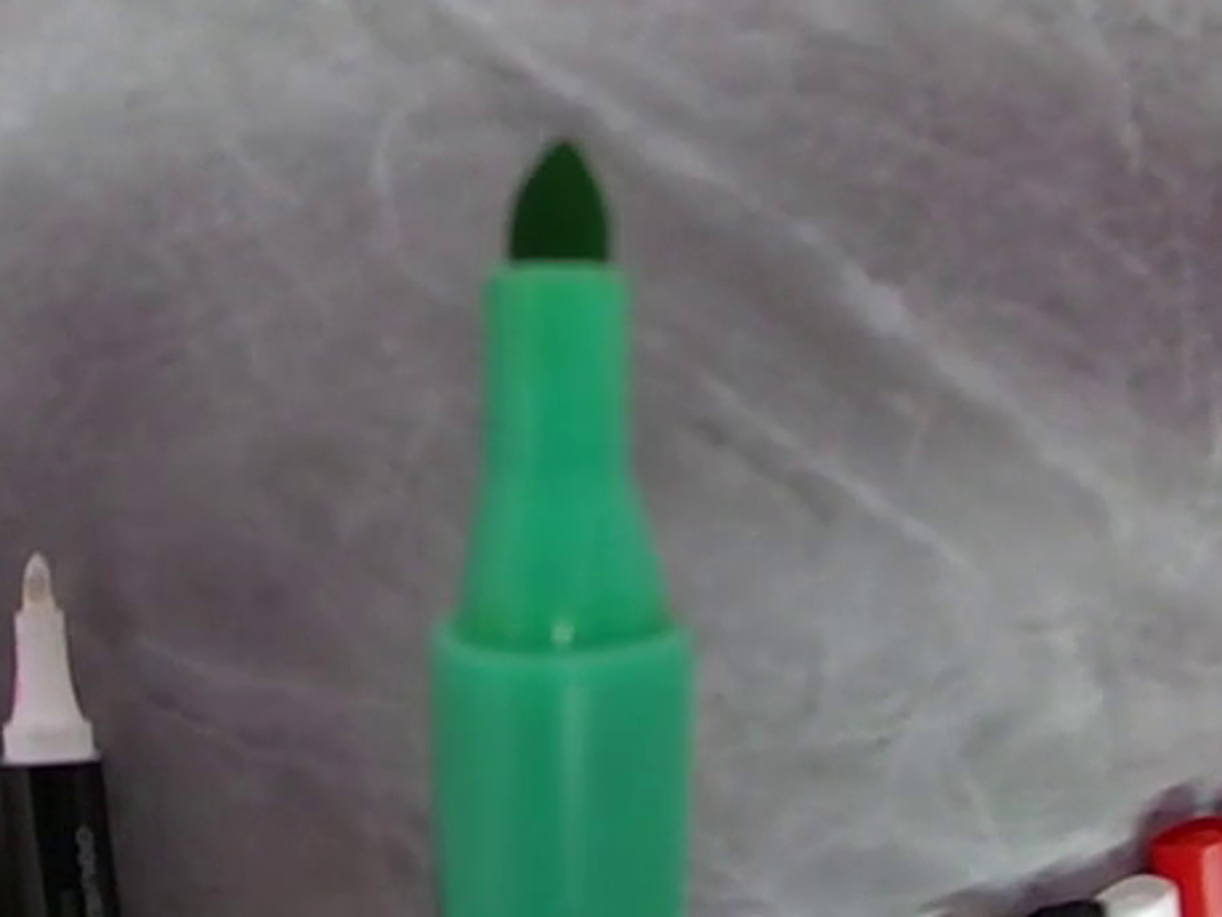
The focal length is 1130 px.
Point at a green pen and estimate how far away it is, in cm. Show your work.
Location: (559, 663)
Endpoints: (434, 714), (689, 714)
Size in the image = 689 - 434 = 255 px
Physical size ≈ 1.3 cm
Distance = focal length × physical size / size in the image = 1130 × 1.3 / 255 = 5.8 cm
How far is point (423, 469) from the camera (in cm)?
15.8
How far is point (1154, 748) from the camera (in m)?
0.177
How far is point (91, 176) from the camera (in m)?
0.153
